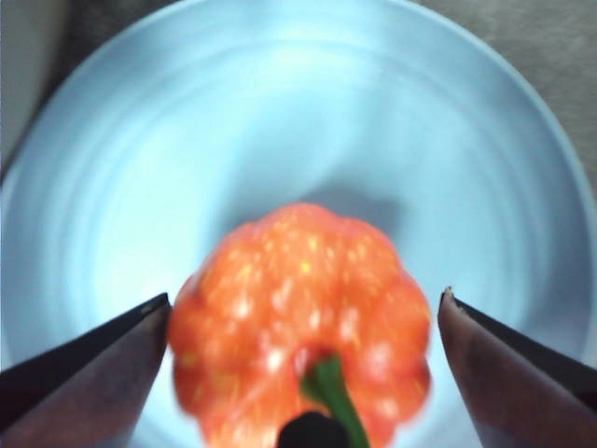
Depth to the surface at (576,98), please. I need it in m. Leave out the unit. 0.167
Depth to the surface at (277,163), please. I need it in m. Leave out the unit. 0.164
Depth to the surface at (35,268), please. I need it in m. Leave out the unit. 0.153
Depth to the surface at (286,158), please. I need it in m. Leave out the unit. 0.164
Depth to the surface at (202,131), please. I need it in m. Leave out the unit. 0.162
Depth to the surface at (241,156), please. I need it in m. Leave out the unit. 0.164
